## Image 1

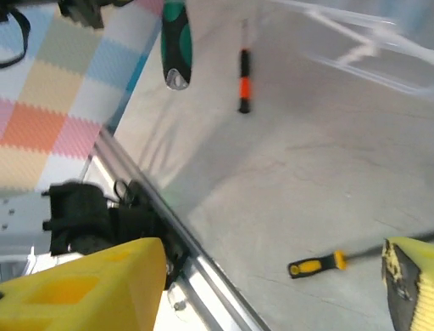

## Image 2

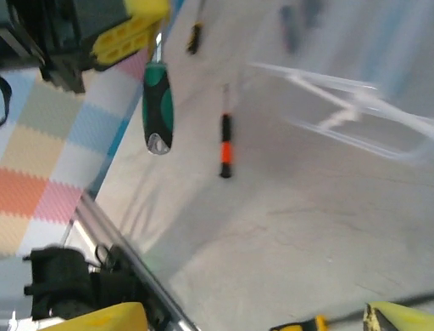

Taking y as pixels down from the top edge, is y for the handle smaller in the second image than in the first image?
No

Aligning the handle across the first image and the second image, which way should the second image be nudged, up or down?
Up

